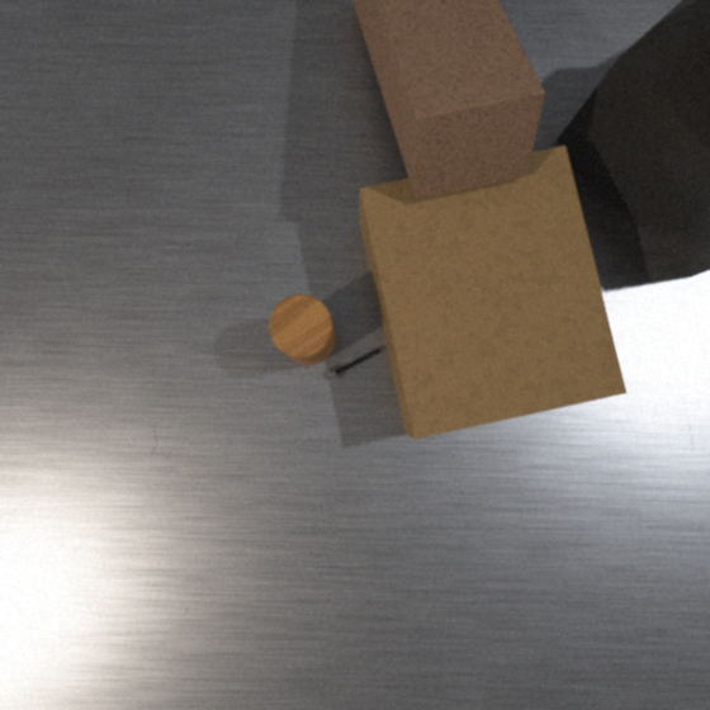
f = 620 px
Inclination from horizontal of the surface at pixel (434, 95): 23 deg
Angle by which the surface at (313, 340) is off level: 0 deg
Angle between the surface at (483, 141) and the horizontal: 67 deg
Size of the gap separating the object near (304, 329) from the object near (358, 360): 0.005 m
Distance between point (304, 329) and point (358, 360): 0.048 m
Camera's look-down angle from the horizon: 85 deg
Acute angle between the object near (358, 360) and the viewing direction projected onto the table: 64 deg
